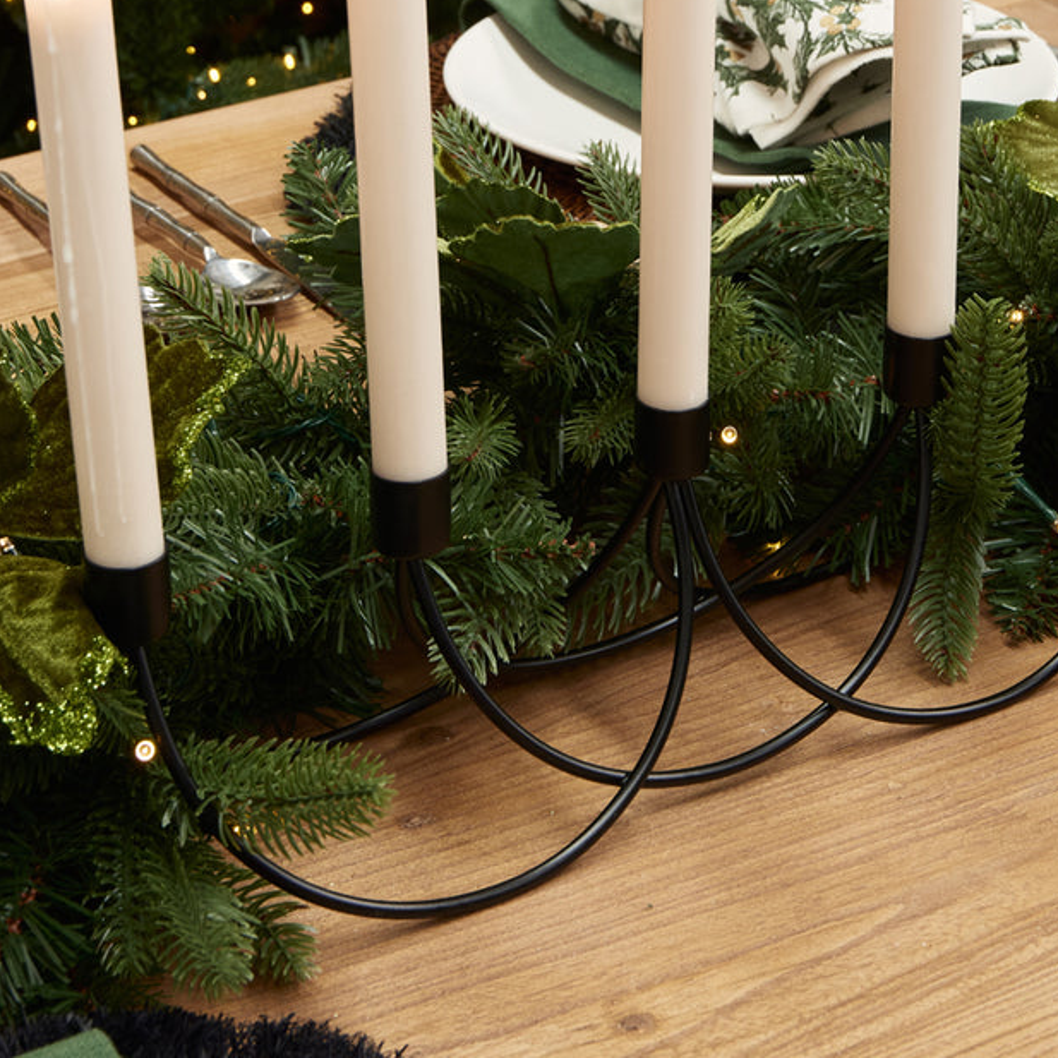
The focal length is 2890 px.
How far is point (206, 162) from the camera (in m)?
1.416
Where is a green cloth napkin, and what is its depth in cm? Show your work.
Location: (623, 71)
Edge pixels: (460, 12), (1002, 117)
Apparent size = √((1002 − 460)² + (117 − 12)²) = 552 px
Physical size ≈ 27.4 cm
Distance = focal length × physical size / apparent size = 2890 × 27.4 / 552 = 143.5 cm
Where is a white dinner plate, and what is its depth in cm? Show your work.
Location: (587, 115)
Edge pixels: (455, 100), (1055, 95)
Apparent size = √((1055 − 455)² + (100 − 95)²) = 600 px
Physical size ≈ 29.0 cm
Distance = focal length × physical size / apparent size = 2890 × 29.0 / 600 = 139.7 cm
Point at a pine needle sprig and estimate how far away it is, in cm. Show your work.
Location: (969, 477)
Edge pixels: (942, 674), (993, 306)
Apparent size = √((993 − 942)² + (674 − 306)²) = 372 px
Physical size ≈ 13.9 cm
Distance = focal length × physical size / apparent size = 2890 × 13.9 / 372 = 108.0 cm
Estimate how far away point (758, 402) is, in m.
1.074
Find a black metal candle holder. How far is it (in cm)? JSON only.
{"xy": [691, 602], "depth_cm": 97.8}
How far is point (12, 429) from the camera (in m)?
0.955
